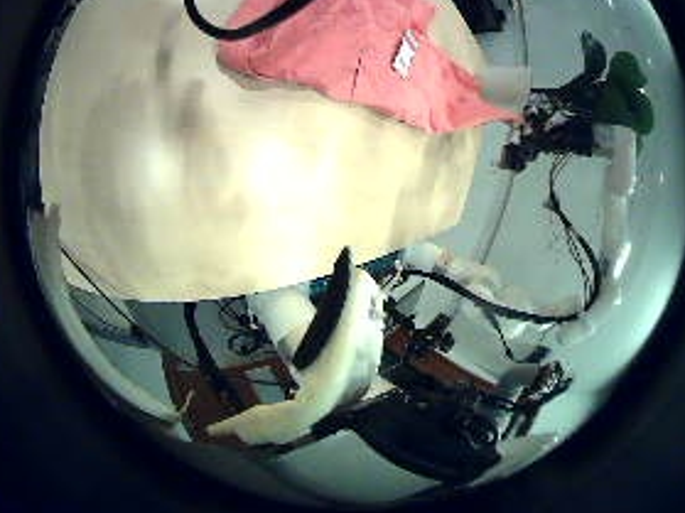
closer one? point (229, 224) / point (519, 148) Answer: Point (229, 224)
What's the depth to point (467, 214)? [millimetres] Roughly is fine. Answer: 1090 millimetres
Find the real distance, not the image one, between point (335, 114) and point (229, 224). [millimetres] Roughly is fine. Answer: 205 millimetres
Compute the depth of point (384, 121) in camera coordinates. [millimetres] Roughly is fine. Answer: 250 millimetres
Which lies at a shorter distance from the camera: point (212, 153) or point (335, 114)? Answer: Point (212, 153)
